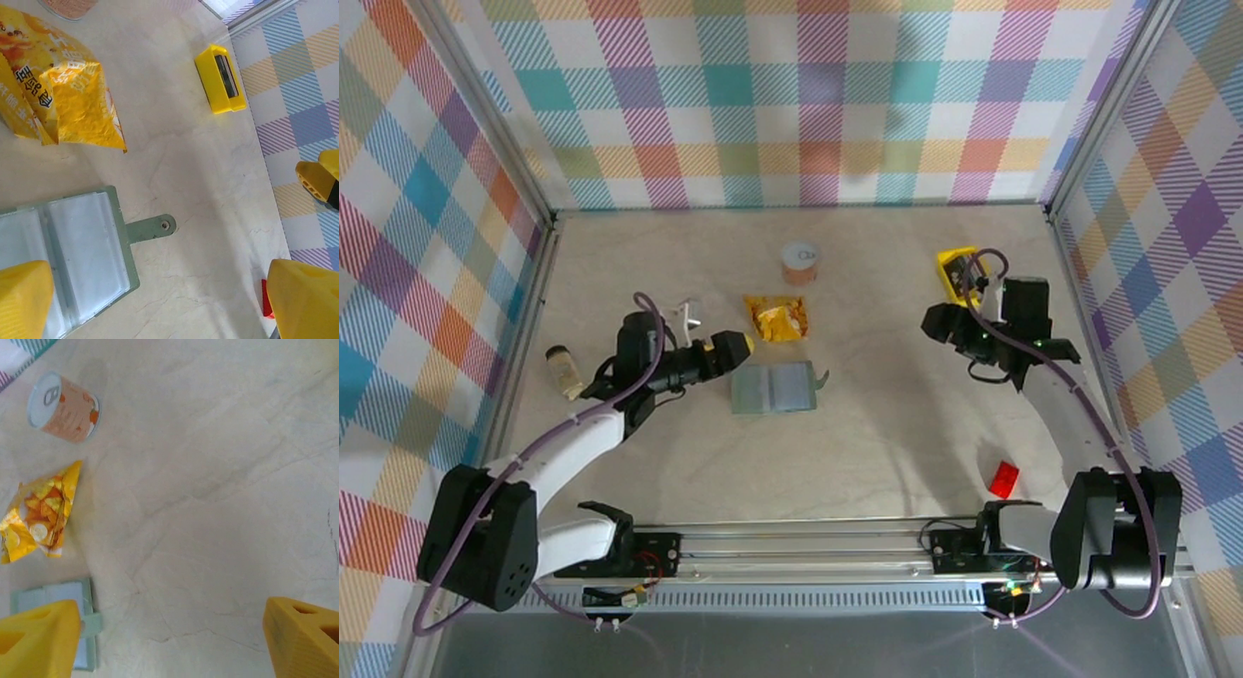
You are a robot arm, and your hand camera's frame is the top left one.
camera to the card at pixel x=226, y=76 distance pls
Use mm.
About 538 millimetres.

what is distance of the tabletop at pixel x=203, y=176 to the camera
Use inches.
17.4 inches from the camera.

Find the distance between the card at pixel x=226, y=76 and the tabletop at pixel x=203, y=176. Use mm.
The distance is about 223 millimetres.

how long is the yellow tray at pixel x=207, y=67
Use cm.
It measures roughly 12.3 centimetres.

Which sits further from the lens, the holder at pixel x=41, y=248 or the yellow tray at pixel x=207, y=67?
The yellow tray, by depth.

